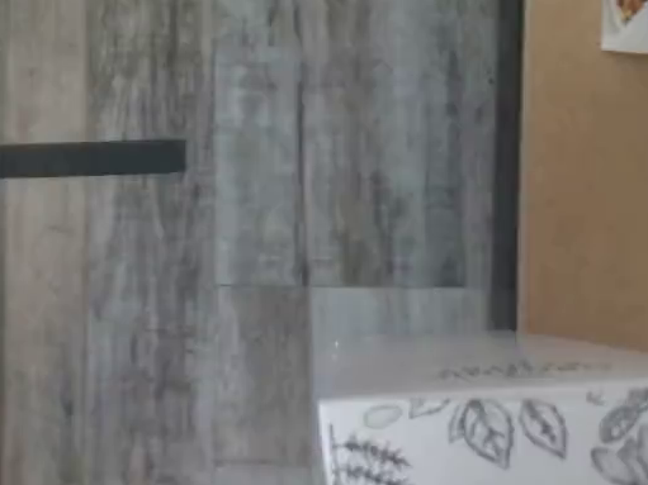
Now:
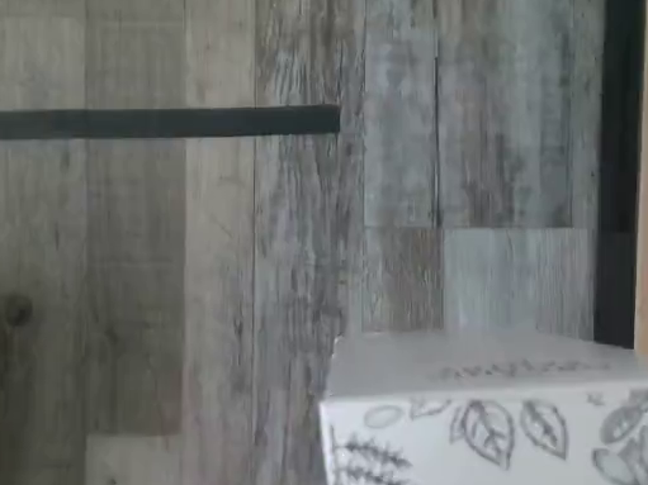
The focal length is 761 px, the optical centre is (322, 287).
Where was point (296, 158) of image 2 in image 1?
[134, 202]
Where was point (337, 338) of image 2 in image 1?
[185, 419]
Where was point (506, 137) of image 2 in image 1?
[383, 176]
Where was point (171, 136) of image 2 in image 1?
out of view
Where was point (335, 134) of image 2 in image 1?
[181, 174]
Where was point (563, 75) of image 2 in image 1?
[450, 101]
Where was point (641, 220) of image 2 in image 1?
[519, 286]
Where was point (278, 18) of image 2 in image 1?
[113, 37]
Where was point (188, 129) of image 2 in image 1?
[9, 169]
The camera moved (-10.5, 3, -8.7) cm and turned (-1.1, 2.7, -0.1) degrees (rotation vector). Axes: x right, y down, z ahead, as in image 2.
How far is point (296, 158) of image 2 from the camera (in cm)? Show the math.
In image 1: (134, 202)
Lens distortion: small
Without the rotation = (134, 202) rotated by (1.1, -2.7, 0.1) degrees = (95, 186)
Parallax in x = 95 - 296 = -201 px
Pixels from centre = 95 - 322 = -227 px
Depth = (focal length * move right - pixels from centre * move ahead) / parallax = (761 * (-10.5) - (-227) * (-8.7)) / (-201) = (-7990.5 - 1974.9) / (-201) = -9965.4 / (-201) = 49.6 cm
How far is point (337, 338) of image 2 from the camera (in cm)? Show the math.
In image 1: (185, 419)
Lens distortion: small
Without the rotation = (185, 419) rotated by (1.1, -2.7, 0.1) degrees = (148, 405)
Parallax in x = 148 - 337 = -189 px
Pixels from centre = 148 - 322 = -174 px
Depth = (focal length * move right - pixels from centre * move ahead) / parallax = (761 * (-10.5) - (-174) * (-8.7)) / (-189) = (-7990.5 - 1513.8) / (-189) = -9504.3 / (-189) = 50.3 cm
